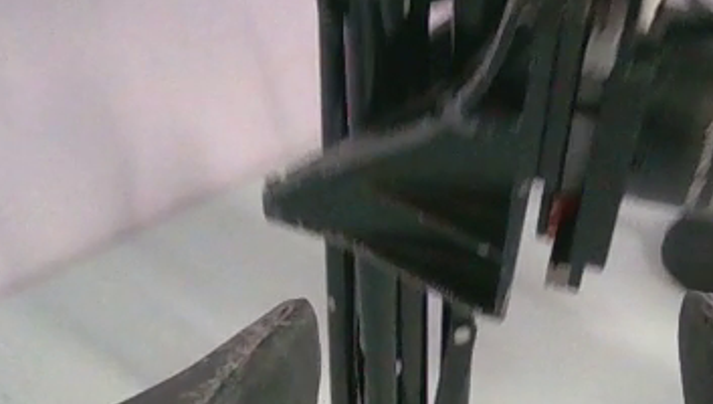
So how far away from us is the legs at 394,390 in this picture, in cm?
I'd estimate 34.5 cm.
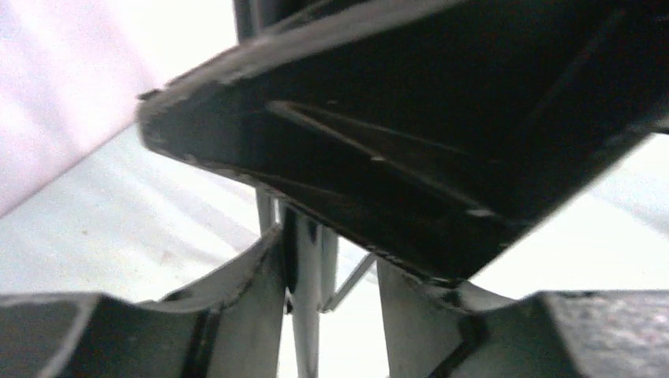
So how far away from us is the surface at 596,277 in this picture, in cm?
I'd estimate 32.2 cm.
